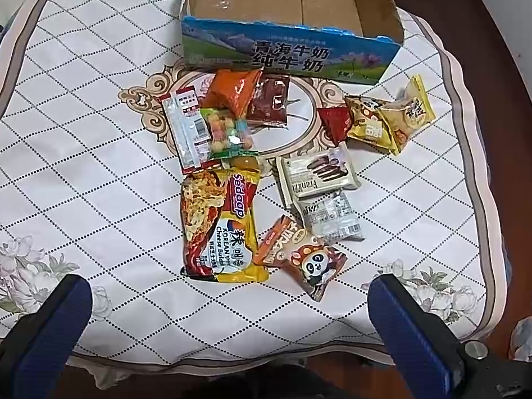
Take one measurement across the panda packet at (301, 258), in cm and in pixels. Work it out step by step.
True size ≈ 10.2 cm
Endpoints: (266, 235), (332, 278)
Size in pixels = √((332 − 266)² + (278 − 235)²) = 79 px
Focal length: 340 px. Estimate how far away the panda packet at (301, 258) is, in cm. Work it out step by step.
Depth = focal length × true size ÷ size in pixels = 340 × 10.2 ÷ 79 = 43.9 cm
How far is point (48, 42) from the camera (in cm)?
49.2
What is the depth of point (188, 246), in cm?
42.7
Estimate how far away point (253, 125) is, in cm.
49.9
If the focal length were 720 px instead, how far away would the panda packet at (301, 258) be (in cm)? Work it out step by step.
Depth = focal length × true size ÷ size in pixels = 720 × 10.2 ÷ 79 = 93.0 cm
